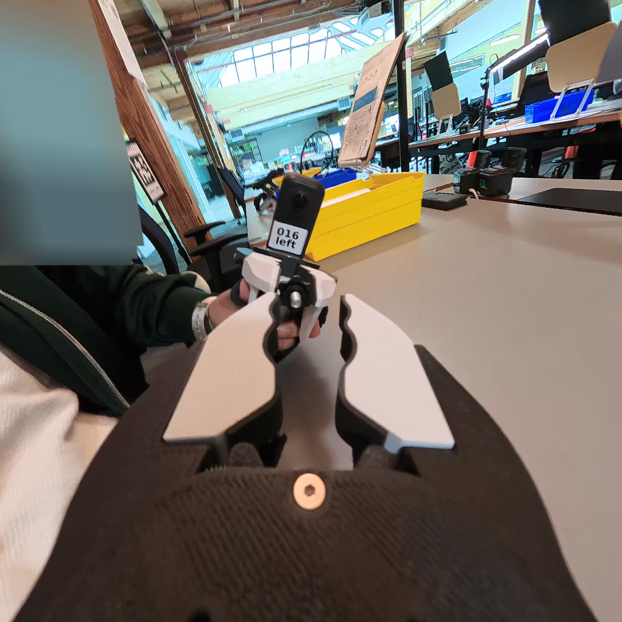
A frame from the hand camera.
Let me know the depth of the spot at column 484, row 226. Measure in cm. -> Looks like 49.3 cm.
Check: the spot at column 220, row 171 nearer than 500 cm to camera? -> Yes
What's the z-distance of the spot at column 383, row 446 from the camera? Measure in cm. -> It's roughly 6.6 cm from the lens.
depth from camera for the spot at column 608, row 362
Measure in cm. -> Estimated at 20.9 cm.
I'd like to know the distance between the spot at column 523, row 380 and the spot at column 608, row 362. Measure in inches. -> About 2.6 in apart.
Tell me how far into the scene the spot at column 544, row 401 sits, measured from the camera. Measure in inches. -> I'd say 7.7 in.
